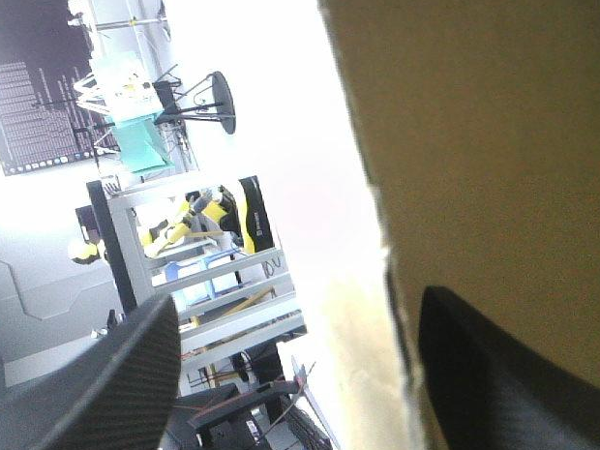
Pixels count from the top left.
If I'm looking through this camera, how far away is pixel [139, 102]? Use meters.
3.784 m
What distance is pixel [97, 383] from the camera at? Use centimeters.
7.8 cm
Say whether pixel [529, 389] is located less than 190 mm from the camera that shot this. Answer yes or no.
yes
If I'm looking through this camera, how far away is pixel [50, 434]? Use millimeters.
64 mm
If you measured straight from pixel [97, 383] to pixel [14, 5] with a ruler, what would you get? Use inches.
179.8 in
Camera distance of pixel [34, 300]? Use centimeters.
427.0 cm
